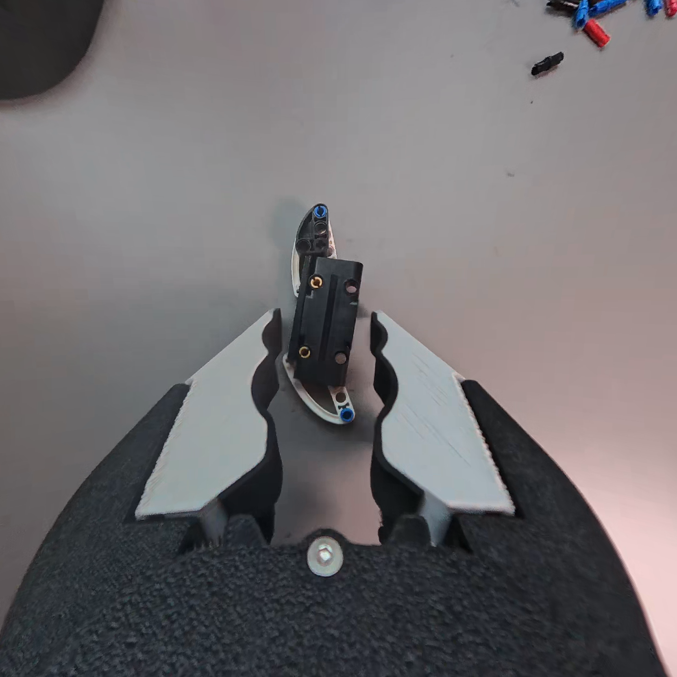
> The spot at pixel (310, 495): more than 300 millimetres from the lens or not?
No.
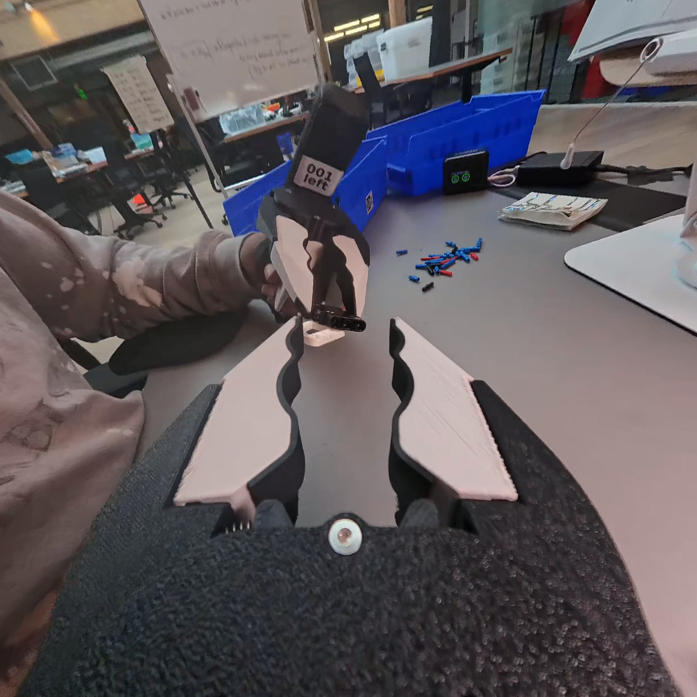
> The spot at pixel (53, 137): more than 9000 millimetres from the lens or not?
No.
